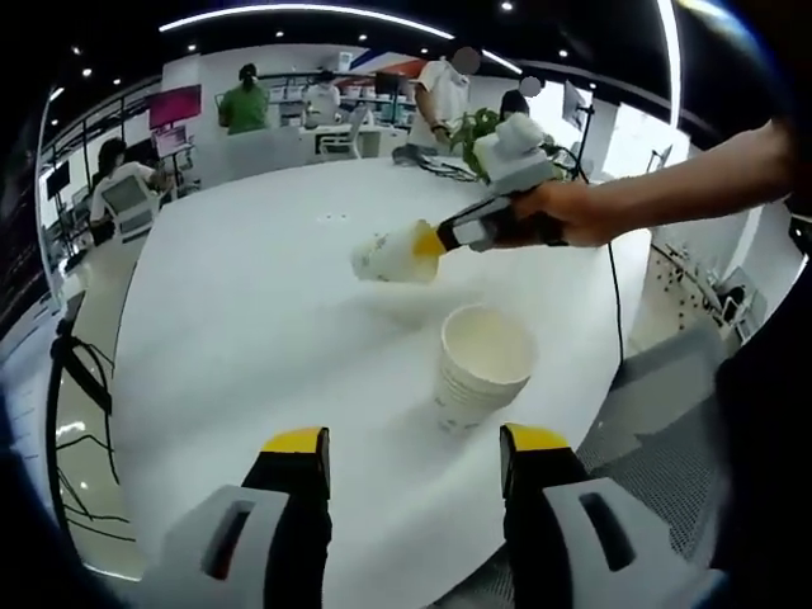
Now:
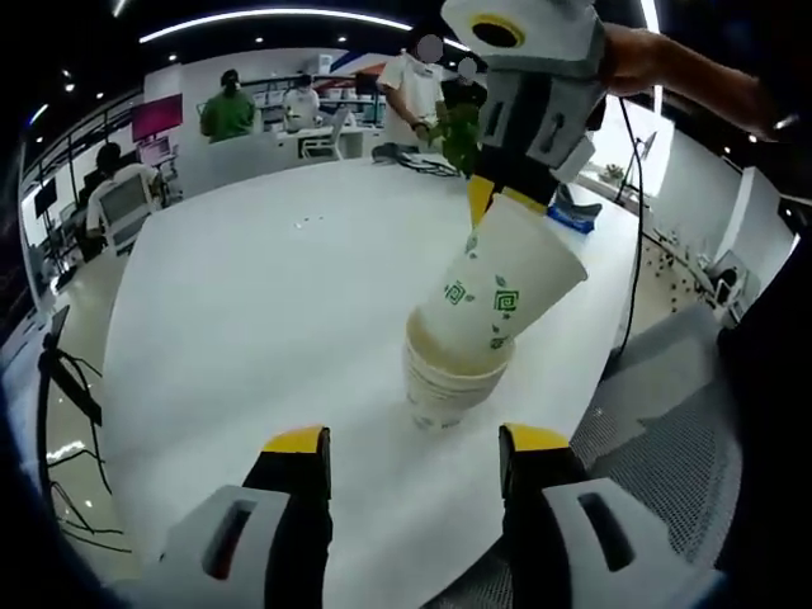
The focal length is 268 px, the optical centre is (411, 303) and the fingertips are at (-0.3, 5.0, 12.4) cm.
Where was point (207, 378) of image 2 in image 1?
[220, 372]
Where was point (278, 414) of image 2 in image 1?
[292, 411]
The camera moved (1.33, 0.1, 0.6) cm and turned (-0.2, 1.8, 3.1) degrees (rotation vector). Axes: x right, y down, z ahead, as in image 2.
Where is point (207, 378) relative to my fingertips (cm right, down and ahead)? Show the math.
Same point in image 1: (220, 372)
Lens distortion: too large to triangulate
Depth by eye ≈ 23.3 cm
Right of the camera ≈ -23.5 cm
Down from the camera ≈ 8.6 cm
Offset = (right, down, depth) - fingertips = (-23.5, 8.6, 23.3) - (-0.3, 5.0, 12.4) = (-23.2, 3.6, 10.9) cm
Between the fingers? no
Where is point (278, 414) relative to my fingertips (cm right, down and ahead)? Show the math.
Same point in image 1: (292, 411)
Lens distortion: too large to triangulate
Depth by eye ≈ 22.4 cm
Right of the camera ≈ -13.1 cm
Down from the camera ≈ 10.9 cm
Offset = (right, down, depth) - fingertips = (-13.1, 10.9, 22.4) - (-0.3, 5.0, 12.4) = (-12.8, 5.9, 10.0) cm
Between the fingers? no
